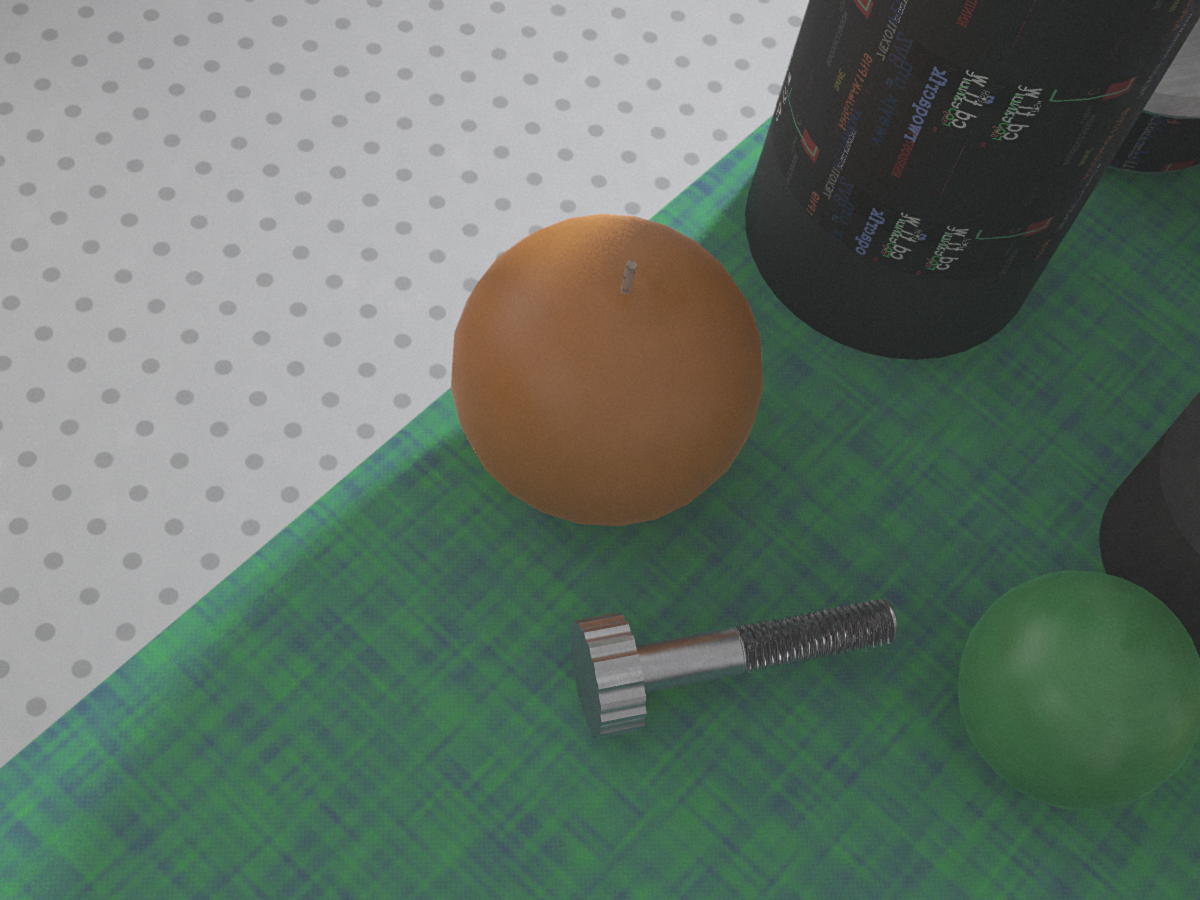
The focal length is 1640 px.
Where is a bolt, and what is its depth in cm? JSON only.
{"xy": [706, 656], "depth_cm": 39.5}
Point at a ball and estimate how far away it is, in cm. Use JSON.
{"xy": [1081, 690], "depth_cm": 36.6}
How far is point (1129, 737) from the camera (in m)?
0.37
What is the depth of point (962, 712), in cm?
39.5
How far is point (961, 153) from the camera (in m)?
0.39
